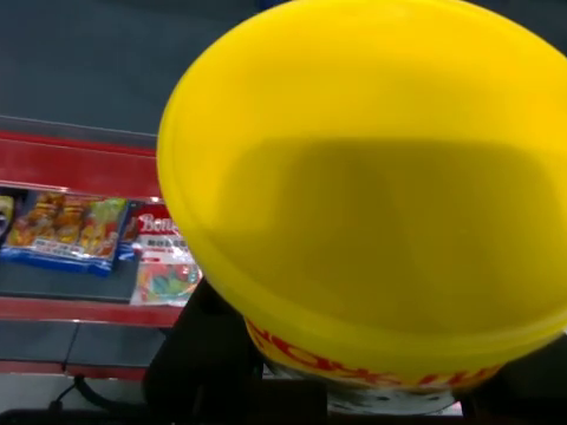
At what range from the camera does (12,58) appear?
0.300 metres

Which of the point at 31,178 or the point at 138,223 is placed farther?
the point at 138,223

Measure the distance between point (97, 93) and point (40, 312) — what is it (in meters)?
0.487

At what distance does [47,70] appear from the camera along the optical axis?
0.975 feet

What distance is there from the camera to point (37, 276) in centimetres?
62.9

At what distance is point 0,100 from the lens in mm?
279

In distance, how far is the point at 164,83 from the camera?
302 mm

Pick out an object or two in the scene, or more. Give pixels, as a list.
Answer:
- chip can (402, 213)

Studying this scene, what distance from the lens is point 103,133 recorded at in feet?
0.897

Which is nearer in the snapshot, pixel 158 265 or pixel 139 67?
pixel 139 67

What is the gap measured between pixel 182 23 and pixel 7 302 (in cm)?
52.6

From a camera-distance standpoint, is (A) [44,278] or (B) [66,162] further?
(A) [44,278]

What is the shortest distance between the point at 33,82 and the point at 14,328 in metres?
0.871

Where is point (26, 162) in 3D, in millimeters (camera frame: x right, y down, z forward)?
(-171, -34, 276)

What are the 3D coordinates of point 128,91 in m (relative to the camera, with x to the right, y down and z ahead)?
(-0.113, -0.088, 0.294)

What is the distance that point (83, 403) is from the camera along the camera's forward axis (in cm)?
96.8

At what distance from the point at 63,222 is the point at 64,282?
0.309 ft

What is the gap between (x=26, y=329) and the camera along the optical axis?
3.132 feet
